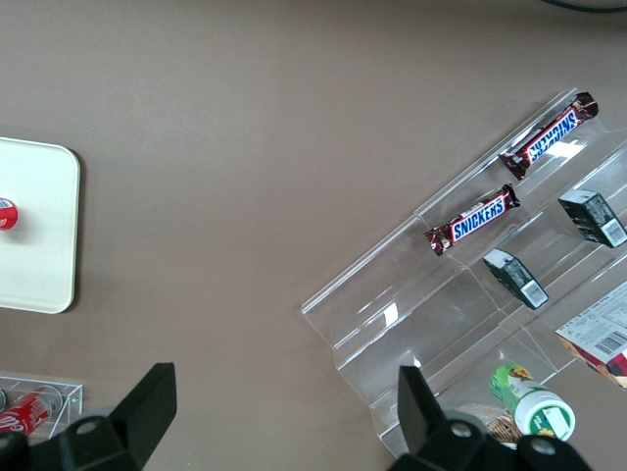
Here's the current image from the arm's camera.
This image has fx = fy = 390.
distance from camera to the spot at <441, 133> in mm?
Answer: About 583 millimeters from the camera.
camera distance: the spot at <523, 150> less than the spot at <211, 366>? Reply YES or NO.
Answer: YES.
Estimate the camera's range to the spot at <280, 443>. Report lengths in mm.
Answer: It's 646 millimeters away.
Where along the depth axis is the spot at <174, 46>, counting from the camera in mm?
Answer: It's roughly 565 millimeters from the lens.
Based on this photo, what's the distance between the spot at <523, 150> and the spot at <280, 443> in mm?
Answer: Straight line: 581 millimeters.
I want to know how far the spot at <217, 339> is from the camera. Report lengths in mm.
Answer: 625 millimeters.
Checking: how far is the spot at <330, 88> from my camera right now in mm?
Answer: It's 572 millimeters away.
